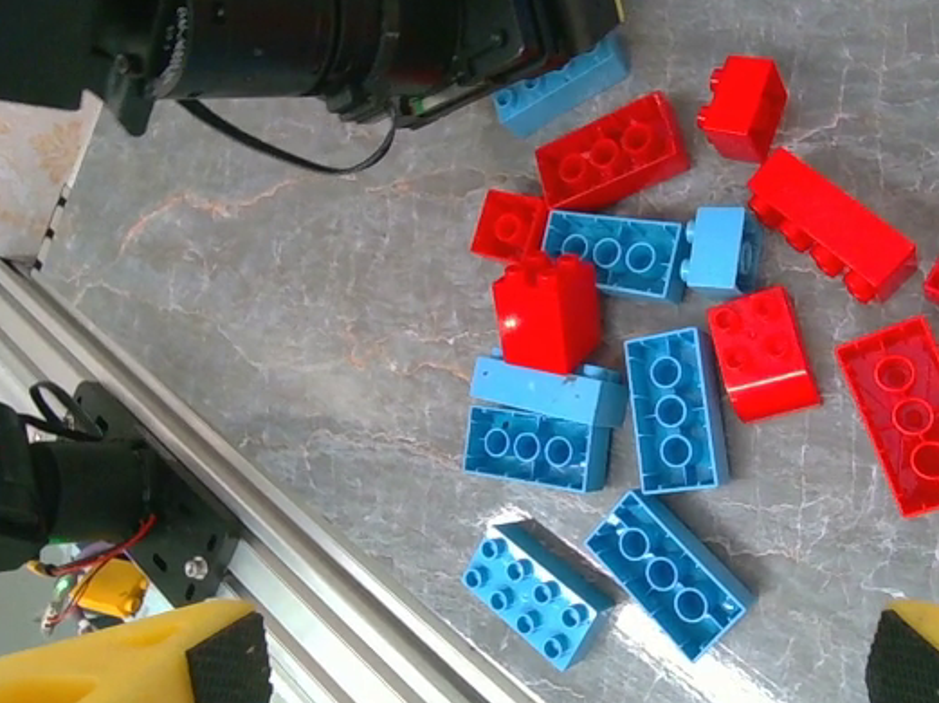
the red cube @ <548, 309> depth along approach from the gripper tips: 19.6 centimeters
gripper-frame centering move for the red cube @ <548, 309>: left: 0.7 centimeters, then down: 3.0 centimeters
